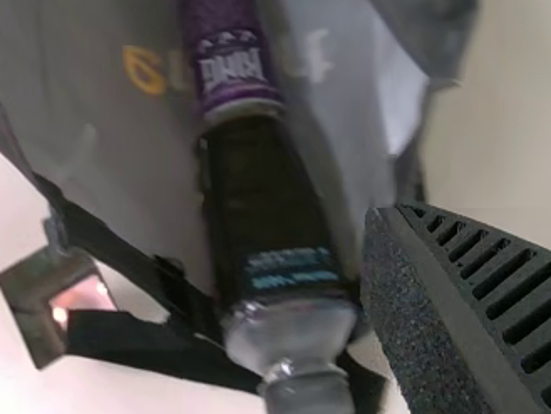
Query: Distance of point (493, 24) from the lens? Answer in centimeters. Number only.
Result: 45.2
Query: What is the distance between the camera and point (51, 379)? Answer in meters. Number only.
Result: 0.376
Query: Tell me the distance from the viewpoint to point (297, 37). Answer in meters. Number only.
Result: 0.416
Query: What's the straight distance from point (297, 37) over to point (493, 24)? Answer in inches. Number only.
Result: 5.3
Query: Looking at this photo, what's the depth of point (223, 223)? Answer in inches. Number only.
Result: 13.2
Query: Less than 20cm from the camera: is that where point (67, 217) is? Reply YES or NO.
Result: NO
